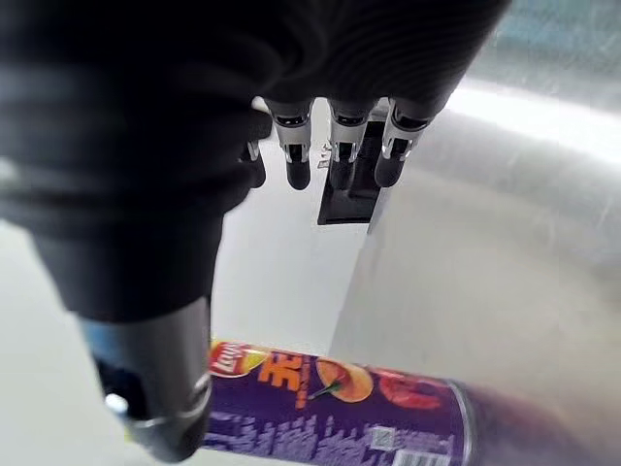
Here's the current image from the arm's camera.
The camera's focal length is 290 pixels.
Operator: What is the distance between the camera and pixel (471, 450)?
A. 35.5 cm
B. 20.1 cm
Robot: B
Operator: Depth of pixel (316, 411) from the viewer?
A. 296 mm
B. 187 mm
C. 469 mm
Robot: B
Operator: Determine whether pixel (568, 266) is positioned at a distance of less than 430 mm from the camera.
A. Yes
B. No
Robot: A
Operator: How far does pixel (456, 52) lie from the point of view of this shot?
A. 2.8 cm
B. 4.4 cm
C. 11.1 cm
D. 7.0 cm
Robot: D
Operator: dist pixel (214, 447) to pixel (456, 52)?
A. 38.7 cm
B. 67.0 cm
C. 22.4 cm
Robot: C
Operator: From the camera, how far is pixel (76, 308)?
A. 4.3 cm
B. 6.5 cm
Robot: B
